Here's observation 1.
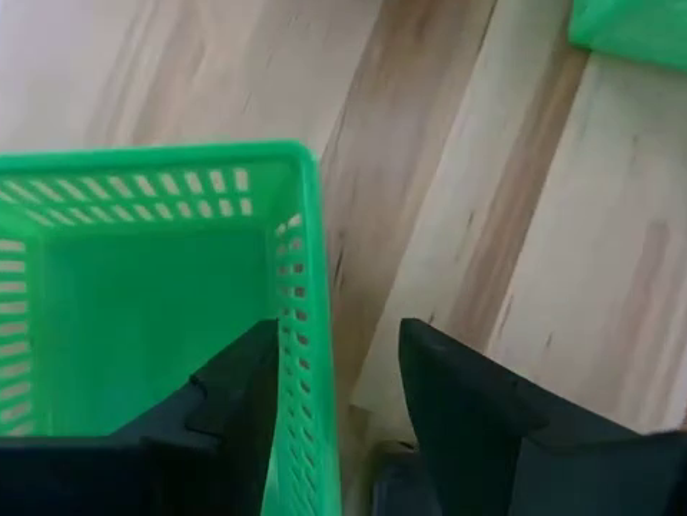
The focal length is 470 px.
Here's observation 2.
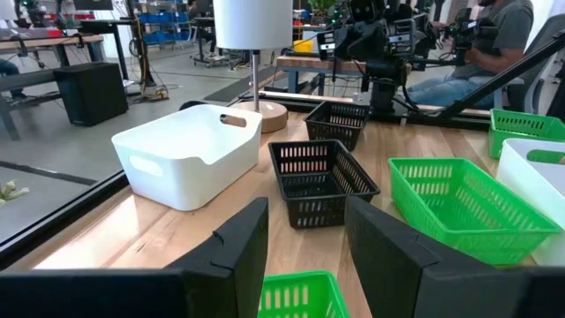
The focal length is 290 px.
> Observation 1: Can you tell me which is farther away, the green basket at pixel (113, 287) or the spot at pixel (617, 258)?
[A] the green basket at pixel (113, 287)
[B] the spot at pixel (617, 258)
B
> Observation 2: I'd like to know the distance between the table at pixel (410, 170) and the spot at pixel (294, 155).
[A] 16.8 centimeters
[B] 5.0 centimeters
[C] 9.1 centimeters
A
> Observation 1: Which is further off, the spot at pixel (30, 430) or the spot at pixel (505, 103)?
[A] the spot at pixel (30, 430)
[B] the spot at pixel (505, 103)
B
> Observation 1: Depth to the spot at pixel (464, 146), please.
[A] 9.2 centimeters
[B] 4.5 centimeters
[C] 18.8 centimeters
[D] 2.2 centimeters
C
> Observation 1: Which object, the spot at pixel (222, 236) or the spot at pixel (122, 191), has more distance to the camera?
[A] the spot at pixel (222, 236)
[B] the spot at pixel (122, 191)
A
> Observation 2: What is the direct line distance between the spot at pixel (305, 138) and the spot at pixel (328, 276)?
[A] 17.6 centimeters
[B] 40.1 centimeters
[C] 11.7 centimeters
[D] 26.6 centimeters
B
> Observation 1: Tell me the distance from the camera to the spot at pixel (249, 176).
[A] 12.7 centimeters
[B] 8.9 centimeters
A
